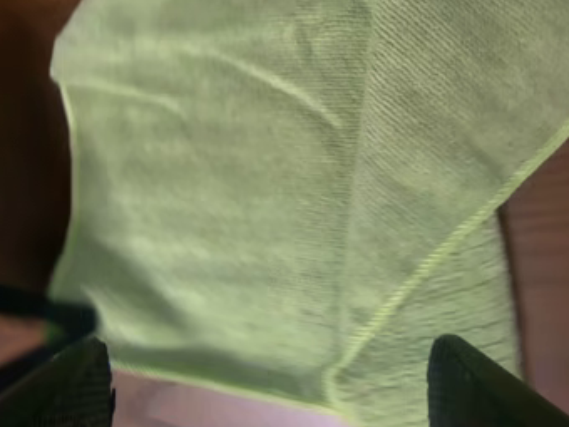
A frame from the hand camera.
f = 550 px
* **the green cloth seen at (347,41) forward separation from the gripper tips along the tool axis:** 15.7 cm
* **fingertip-to-green cloth lateral offset:** Right by 3.4 cm
* **Up or down in image to aim the gripper at the green cloth:** Up
